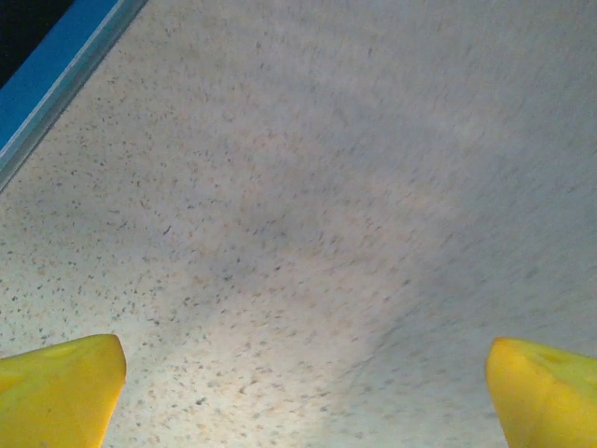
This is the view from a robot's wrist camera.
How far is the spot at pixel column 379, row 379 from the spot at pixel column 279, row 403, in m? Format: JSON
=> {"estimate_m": 0.066}
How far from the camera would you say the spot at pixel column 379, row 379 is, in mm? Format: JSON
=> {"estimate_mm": 234}
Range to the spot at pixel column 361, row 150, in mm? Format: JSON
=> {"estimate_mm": 297}
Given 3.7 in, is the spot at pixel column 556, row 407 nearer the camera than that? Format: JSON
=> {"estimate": true}
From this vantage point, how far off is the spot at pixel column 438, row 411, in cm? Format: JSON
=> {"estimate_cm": 22.8}
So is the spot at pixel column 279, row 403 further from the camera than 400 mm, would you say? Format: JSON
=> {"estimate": false}
